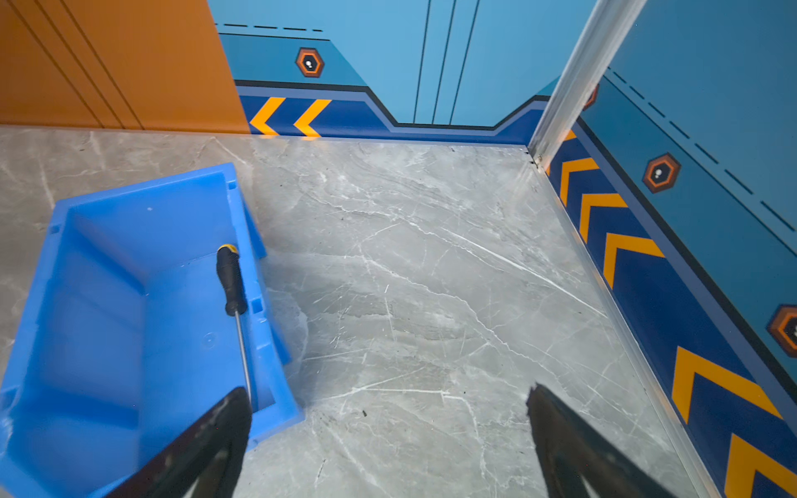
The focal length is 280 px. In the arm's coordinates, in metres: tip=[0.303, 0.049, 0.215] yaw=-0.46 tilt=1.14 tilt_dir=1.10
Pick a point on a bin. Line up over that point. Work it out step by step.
Bin: pixel (108, 302)
Going straight down, the gripper lands at: (377, 449)
Error right in the picture ~ -0.249 m
Error up in the picture ~ 0.100 m
Picture right, in the arm's axes = (cos(yaw), sin(yaw)) = (cos(-0.46), sin(-0.46)) = (0.896, -0.444)
Picture up, in the arm's axes = (-sin(yaw), cos(yaw)) = (0.444, 0.896)
Move = error right * picture right + error up * picture up = -0.249 * (0.896, -0.444) + 0.100 * (0.444, 0.896) = (-0.179, 0.200) m
Target = tip + move = (0.303, 0.049) + (-0.179, 0.200) = (0.124, 0.249) m
Length of the move = sqrt((-0.179)**2 + 0.200**2) = 0.268 m
Lined up to begin with (within 0.02 m)? 0.268 >= 0.02, so no
